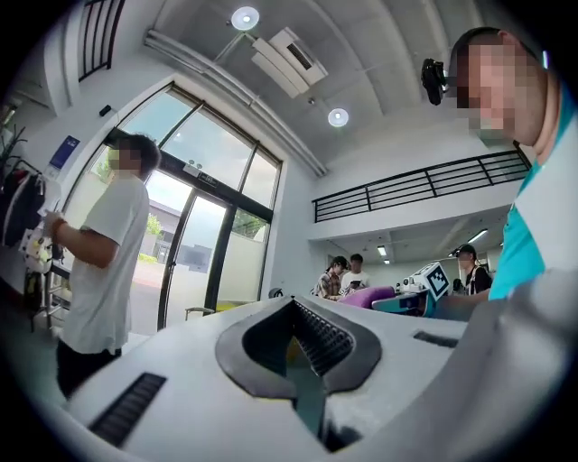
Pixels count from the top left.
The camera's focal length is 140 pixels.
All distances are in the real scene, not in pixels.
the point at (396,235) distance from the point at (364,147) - 2.68 m
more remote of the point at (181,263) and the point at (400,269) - the point at (400,269)
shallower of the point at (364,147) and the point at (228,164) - the point at (228,164)
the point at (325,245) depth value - 4.18 m
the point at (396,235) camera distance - 2.91 m
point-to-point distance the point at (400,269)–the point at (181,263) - 7.31 m
